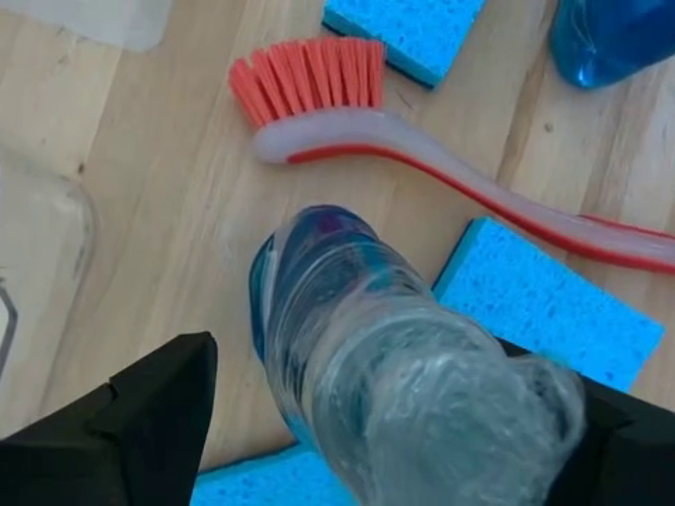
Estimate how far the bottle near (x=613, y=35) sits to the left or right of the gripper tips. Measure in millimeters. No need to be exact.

130 mm right

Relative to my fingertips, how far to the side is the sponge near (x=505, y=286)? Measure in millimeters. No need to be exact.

92 mm right

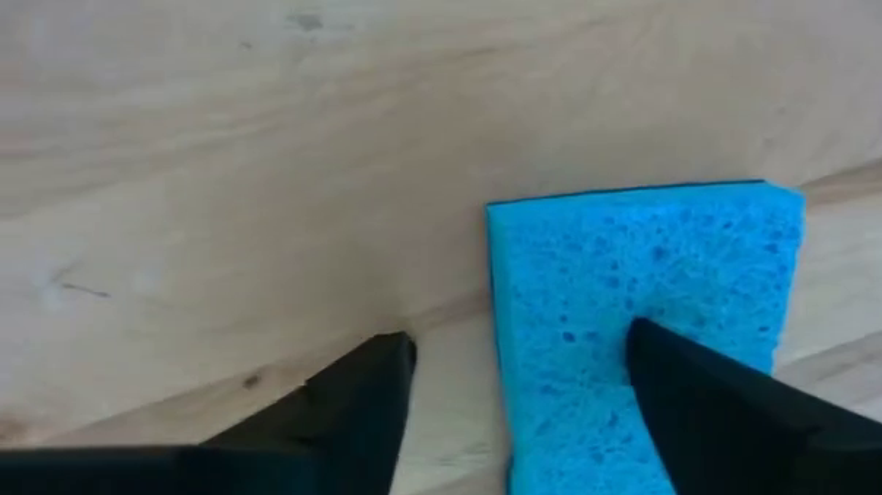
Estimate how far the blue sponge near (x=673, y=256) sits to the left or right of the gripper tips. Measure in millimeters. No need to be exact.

27 mm right

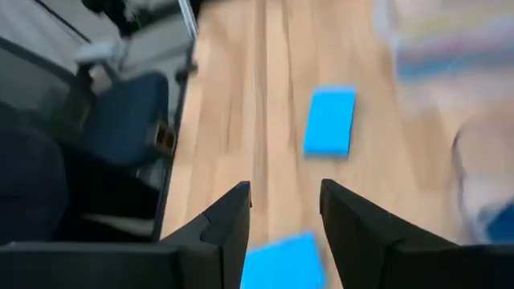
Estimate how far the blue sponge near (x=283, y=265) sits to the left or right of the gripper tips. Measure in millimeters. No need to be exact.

19 mm right

